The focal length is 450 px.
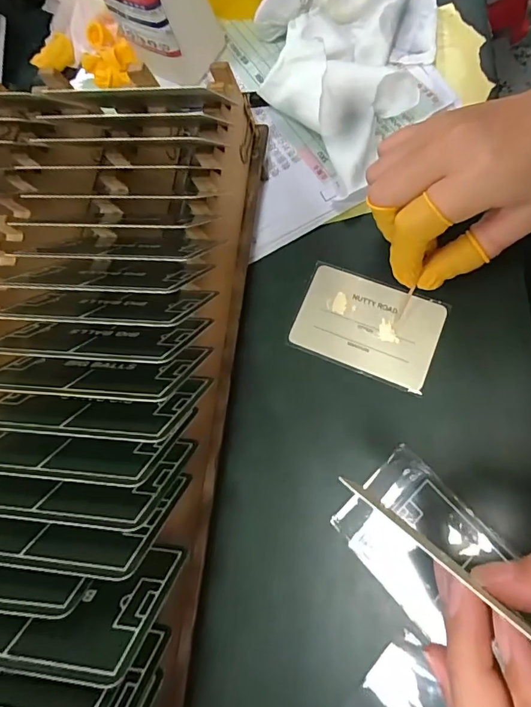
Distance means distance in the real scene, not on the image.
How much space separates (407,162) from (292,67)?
12.9 cm

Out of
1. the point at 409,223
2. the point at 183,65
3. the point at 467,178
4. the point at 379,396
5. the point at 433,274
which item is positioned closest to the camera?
the point at 467,178

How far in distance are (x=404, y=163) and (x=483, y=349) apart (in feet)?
0.395

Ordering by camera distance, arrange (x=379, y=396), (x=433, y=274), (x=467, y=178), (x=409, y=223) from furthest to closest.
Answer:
(x=379, y=396) → (x=433, y=274) → (x=409, y=223) → (x=467, y=178)

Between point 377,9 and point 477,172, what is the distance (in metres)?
0.203

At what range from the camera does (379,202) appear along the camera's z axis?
0.219 metres

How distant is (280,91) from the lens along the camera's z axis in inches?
11.24

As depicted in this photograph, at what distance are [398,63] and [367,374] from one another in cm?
22.6

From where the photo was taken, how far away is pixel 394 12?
28.8 cm

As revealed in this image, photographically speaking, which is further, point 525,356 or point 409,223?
point 525,356

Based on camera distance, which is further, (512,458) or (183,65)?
(183,65)

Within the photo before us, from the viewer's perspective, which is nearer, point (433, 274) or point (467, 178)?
point (467, 178)

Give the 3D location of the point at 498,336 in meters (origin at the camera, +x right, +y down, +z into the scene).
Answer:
(0.140, -0.011, 0.254)

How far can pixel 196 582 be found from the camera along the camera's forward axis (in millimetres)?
252

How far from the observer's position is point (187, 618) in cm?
24.9

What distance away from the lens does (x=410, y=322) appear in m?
0.262

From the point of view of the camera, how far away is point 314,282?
28.3 cm

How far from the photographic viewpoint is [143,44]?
0.299 metres

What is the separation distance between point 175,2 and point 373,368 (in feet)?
0.877

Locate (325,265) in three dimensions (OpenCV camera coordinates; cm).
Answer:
(4.0, -5.8, 28.3)

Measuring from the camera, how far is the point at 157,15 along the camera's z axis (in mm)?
271

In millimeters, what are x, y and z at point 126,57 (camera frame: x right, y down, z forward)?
(-106, -232, 336)

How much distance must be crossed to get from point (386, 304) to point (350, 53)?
7.10 inches
